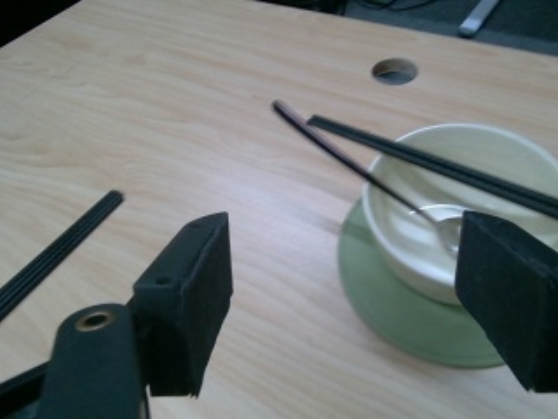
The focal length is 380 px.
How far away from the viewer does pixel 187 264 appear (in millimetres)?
74

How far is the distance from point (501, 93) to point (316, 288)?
27.2 centimetres

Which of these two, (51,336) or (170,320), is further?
(51,336)

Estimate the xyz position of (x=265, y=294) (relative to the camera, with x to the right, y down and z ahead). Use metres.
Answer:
(-0.009, 0.061, 0.277)

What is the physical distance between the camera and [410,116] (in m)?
0.36

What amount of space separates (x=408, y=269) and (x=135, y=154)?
11.85 inches

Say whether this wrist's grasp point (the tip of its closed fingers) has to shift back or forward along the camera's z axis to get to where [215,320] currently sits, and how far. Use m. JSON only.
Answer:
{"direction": "back", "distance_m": 0.027}

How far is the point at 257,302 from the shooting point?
27.4 centimetres

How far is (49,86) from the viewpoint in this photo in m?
0.50

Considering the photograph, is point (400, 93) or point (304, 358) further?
point (400, 93)

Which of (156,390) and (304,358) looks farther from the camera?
(304,358)

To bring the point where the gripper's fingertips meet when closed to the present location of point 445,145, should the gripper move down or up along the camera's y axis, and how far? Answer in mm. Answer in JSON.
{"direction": "up", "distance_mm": 50}

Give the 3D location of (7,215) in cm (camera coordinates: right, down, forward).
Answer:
(-25.0, 0.6, 37.2)

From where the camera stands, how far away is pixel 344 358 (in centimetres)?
24.0

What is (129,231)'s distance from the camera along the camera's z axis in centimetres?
33.5

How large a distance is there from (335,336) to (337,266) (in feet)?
0.17

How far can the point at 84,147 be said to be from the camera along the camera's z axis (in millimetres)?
414

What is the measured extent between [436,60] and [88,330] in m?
0.44

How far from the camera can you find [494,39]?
142.6 centimetres

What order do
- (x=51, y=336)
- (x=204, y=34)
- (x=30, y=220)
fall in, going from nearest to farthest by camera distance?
(x=51, y=336)
(x=30, y=220)
(x=204, y=34)

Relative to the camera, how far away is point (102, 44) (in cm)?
54.6

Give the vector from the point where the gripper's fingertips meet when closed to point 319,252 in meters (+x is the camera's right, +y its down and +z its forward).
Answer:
(0.013, 0.026, 0.177)

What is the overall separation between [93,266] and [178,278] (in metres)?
0.28

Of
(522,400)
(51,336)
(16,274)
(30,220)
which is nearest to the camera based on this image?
(522,400)

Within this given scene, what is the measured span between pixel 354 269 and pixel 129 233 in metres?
0.19

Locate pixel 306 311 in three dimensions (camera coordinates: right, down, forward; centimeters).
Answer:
(1.9, 7.1, 26.3)

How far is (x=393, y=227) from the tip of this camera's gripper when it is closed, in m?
0.15
